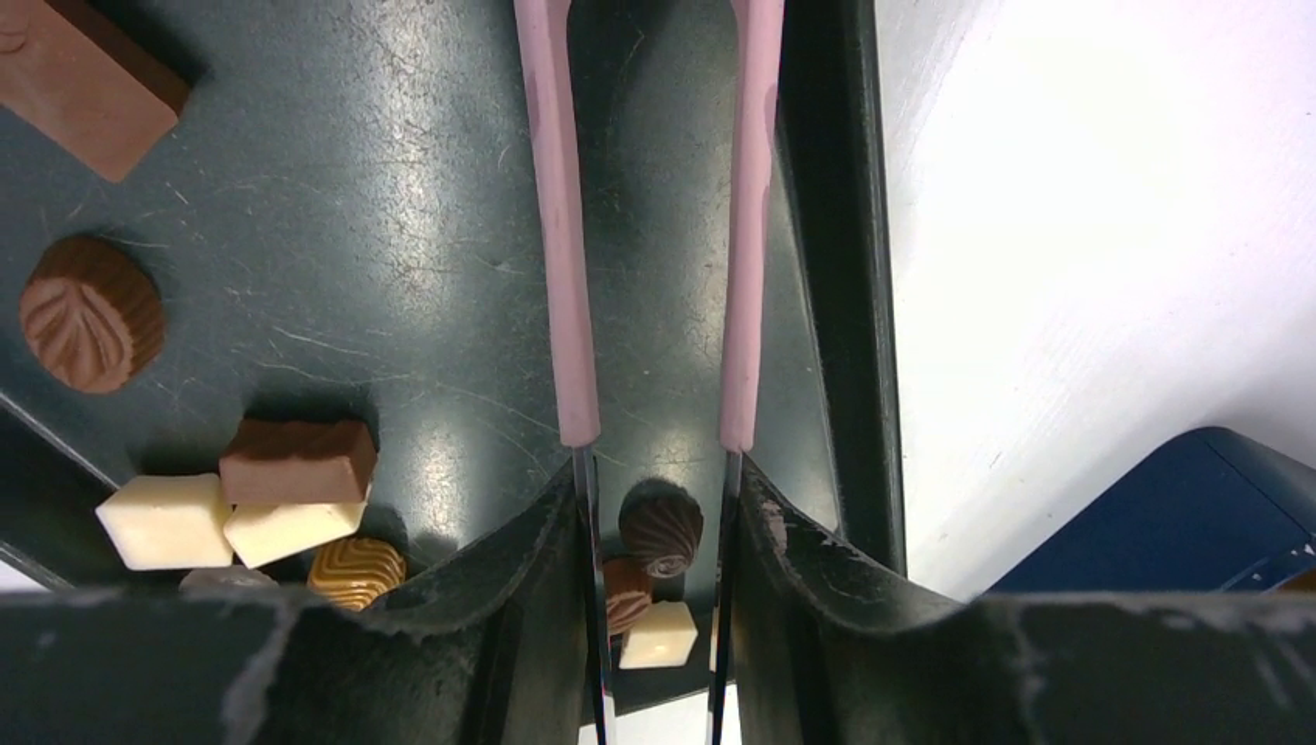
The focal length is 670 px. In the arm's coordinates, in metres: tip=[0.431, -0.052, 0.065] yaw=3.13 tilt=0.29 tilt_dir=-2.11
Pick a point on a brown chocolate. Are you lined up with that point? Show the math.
Brown chocolate: at (89, 303)
Going straight down, the gripper lands at: (633, 334)
Offset right in the image: about -0.120 m
Offset up in the image: about 0.030 m
Image right, in the arm's axes = (cos(yaw), sin(yaw)) = (cos(3.13), sin(3.13)) = (-1.000, 0.012)
Image up, in the arm's axes = (-sin(yaw), cos(yaw)) = (-0.012, -1.000)
Move = offset right * image right + offset up * image up = -0.120 * (-1.000, 0.012) + 0.030 * (-0.012, -1.000) = (0.120, -0.031) m
Goal = tip + move = (0.431, -0.052) + (0.120, -0.031) = (0.551, -0.083) m
Distance to move = sqrt(0.120^2 + (-0.031)^2) = 0.124 m
Lined up (within 0.02 m)? 0.124 >= 0.02, so no
